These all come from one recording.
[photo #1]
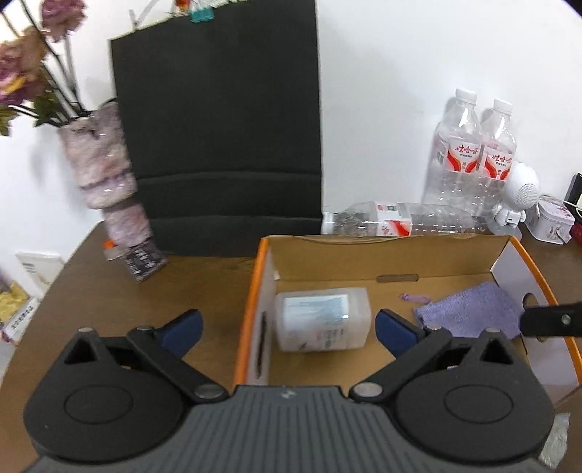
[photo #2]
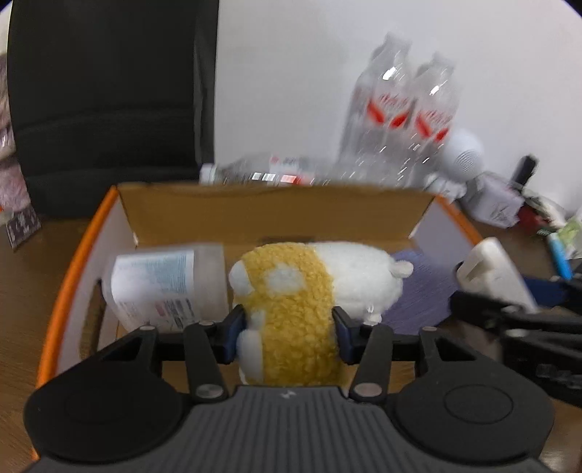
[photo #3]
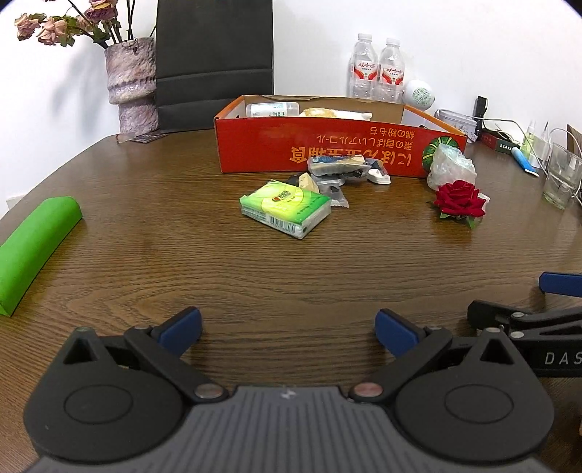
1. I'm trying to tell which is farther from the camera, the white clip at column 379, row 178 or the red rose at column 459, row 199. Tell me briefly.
The white clip.
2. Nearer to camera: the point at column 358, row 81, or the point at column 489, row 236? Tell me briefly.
the point at column 489, row 236
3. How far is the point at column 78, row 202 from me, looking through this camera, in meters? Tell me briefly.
0.286m.
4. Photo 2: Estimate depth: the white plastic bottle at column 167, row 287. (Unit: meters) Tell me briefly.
Roughly 0.153m from the viewpoint.
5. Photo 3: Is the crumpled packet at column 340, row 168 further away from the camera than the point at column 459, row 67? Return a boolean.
false
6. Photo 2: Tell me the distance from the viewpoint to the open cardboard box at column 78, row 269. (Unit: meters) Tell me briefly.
About 0.136m from the camera.
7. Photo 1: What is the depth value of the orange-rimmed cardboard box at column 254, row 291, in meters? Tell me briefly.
Estimated at 0.246m.
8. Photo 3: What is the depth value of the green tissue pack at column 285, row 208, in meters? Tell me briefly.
Its depth is about 0.220m.
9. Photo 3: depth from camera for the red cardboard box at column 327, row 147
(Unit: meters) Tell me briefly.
Roughly 0.305m from the viewpoint.
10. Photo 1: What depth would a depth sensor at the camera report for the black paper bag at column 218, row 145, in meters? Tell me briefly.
Somewhere near 0.290m.
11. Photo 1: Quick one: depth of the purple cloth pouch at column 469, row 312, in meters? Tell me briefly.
About 0.272m.
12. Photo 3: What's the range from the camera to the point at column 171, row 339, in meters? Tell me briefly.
It's 0.105m away.
